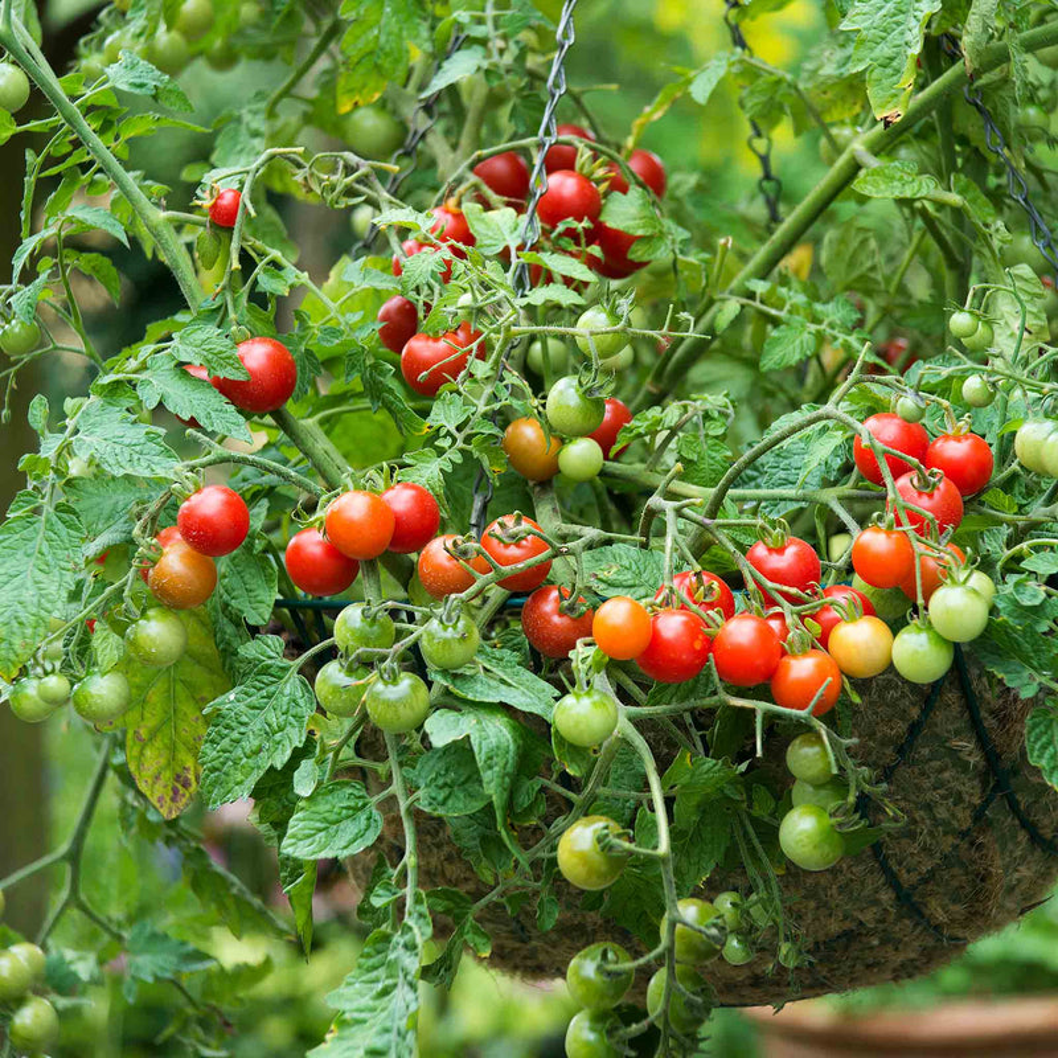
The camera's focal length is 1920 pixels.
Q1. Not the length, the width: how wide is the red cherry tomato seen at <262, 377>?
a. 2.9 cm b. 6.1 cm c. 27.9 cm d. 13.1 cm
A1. a.

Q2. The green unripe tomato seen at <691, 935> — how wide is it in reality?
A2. 2.3 cm

